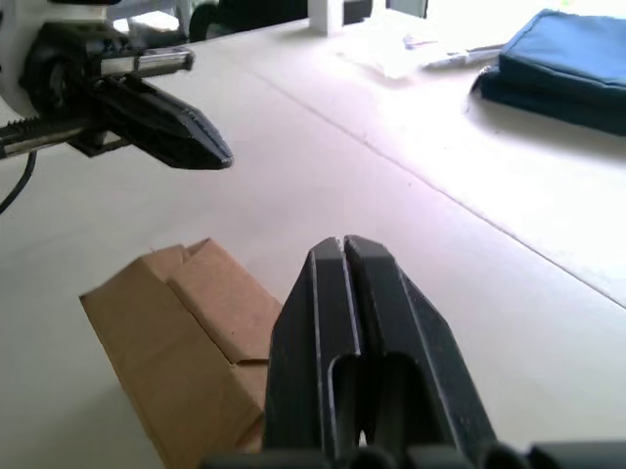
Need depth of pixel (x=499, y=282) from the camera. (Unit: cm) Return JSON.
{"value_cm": 25.3}
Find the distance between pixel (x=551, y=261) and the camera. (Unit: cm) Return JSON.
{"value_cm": 26.6}
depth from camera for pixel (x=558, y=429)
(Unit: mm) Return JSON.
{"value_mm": 185}
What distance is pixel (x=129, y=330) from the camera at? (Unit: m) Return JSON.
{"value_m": 0.161}
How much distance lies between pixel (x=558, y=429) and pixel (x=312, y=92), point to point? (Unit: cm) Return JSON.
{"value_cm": 42.6}
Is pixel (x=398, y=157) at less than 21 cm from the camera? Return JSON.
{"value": false}
